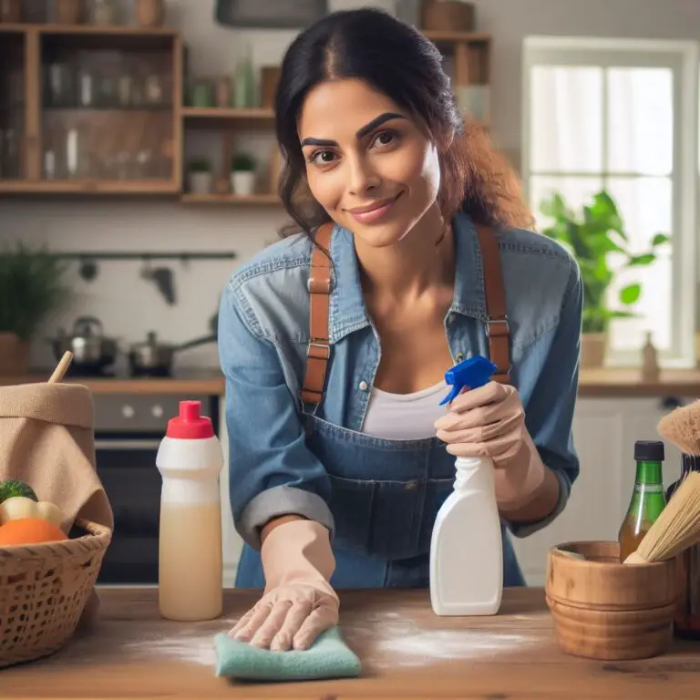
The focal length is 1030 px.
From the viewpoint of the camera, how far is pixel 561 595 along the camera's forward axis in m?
0.95

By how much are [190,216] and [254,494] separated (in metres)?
2.71

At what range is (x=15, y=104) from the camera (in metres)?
3.73

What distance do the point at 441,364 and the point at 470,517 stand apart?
38cm

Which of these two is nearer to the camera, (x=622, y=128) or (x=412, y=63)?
(x=412, y=63)

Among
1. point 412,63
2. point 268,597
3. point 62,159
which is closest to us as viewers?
point 268,597

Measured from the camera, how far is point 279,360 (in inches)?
51.6

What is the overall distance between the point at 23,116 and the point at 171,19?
642 millimetres

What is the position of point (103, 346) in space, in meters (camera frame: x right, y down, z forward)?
(-0.80, -0.01, 3.34)

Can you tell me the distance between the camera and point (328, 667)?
89 cm

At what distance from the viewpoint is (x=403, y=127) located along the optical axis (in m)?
1.25

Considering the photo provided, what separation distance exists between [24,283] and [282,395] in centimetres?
259

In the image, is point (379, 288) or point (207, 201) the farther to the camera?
point (207, 201)

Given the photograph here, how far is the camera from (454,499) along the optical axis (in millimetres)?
1052

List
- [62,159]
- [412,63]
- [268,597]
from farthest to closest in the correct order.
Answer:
[62,159] → [412,63] → [268,597]

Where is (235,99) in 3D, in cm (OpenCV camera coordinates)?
(-40, -88, 364)

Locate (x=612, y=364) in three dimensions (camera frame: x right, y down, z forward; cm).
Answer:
(100, 5, 391)

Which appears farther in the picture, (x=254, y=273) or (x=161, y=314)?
(x=161, y=314)

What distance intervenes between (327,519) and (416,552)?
29cm

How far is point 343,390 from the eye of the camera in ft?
4.45

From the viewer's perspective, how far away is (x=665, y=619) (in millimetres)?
946

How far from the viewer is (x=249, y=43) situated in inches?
149

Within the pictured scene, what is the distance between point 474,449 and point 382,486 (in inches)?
14.6
